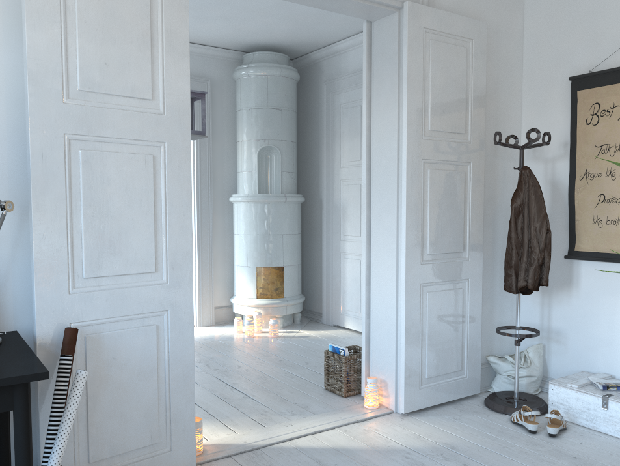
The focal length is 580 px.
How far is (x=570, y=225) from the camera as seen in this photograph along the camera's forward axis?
3.62 meters

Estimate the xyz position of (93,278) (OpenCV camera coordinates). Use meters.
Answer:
(-0.85, 0.18, 2.28)

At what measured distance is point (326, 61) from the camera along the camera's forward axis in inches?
235

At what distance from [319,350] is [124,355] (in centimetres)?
272

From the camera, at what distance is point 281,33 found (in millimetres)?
5377

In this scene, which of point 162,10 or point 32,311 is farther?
point 162,10

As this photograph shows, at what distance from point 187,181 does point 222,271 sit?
359 centimetres

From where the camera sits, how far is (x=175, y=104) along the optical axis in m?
2.49

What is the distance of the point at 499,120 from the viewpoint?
12.5 feet

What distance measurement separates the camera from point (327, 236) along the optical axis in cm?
593

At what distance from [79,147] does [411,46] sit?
1.90 metres

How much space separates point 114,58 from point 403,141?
1.62 m

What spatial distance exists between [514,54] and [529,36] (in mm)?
161

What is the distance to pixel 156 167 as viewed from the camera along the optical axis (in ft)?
8.03

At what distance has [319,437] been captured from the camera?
9.93 ft

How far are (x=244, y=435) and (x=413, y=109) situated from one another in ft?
6.59

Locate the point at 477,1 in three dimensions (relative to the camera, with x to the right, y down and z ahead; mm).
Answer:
(1054, -1449, 3645)

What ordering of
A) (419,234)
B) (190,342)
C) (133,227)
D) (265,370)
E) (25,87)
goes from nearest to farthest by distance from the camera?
(25,87) → (133,227) → (190,342) → (419,234) → (265,370)

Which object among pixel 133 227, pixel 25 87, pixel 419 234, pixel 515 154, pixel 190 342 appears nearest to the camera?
pixel 25 87

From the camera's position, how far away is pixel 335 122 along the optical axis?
578 cm

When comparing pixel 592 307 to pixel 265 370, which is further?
pixel 265 370

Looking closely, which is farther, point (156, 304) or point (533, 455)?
point (533, 455)

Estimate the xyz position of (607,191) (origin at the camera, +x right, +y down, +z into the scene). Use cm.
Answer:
(177, -25, 341)
